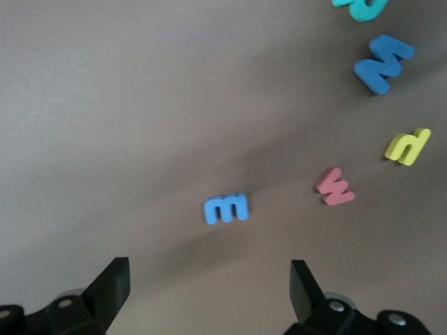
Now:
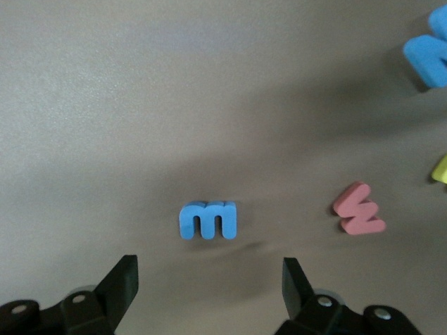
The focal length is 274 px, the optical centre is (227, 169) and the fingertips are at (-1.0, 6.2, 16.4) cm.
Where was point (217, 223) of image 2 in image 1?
[232, 210]
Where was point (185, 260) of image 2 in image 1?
[210, 239]
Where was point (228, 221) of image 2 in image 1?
[240, 207]
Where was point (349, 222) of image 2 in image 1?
[328, 196]
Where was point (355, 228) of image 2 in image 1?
[333, 200]
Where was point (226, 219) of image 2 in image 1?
[239, 206]
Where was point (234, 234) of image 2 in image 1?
[245, 216]
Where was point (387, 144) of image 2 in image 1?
[349, 137]
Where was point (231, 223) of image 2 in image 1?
[243, 208]
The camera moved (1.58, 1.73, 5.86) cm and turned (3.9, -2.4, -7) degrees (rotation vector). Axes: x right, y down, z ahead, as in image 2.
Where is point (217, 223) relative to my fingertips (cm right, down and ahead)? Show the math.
Same point in image 1: (232, 210)
Lens distortion: small
Without the rotation = (232, 210) rotated by (-3.9, 2.4, 7) degrees = (237, 230)
Disparity in x = 237 − 217 = 20 px
Pixels from centre = 237 − 227 = 10 px
Depth = (focal length × move right − pixels from centre × move ahead) ÷ disparity = (274 × 1.58 − 10 × 5.86) ÷ 20 = (432.92 − 58.6) ÷ 20 = 374.32 ÷ 20 = 18.7 cm
Right of the camera = (x − centre x) × depth ÷ focal length = (217 − 227) × 18.7 ÷ 274 = -0.7 cm
Down from the camera = (y − centre y) × depth ÷ focal length = (223 − 169) × 18.7 ÷ 274 = 3.7 cm
Offset = (right, down, depth) − fingertips = (-0.7, 3.7, 18.7) − (-1.0, 6.2, 16.4) = (0.3, -2.5, 2.3) cm
Between the fingers? no
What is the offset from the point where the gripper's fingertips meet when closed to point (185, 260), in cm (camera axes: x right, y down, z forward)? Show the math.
Same point in image 1: (210, 239)
Lens distortion: small
Without the rotation = (210, 239) rotated by (-3.9, 2.4, 7) degrees = (212, 257)
Disparity in x = 212 − 185 = 27 px
Pixels from centre = 212 − 227 = -15 px
Depth = (focal length × move right − pixels from centre × move ahead) ÷ disparity = (274 × 1.58 − (-15) × 5.86) ÷ 27 = (432.92 − (-87.9)) ÷ 27 = 520.82 ÷ 27 = 19.3 cm
Right of the camera = (x − centre x) × depth ÷ focal length = (185 − 227) × 19.3 ÷ 274 = -3.0 cm
Down from the camera = (y − centre y) × depth ÷ focal length = (260 − 169) × 19.3 ÷ 274 = 6.4 cm
Offset = (right, down, depth) − fingertips = (-3.0, 6.4, 19.3) − (-1.0, 6.2, 16.4) = (-2.0, 0.2, 2.9) cm
Between the fingers? no
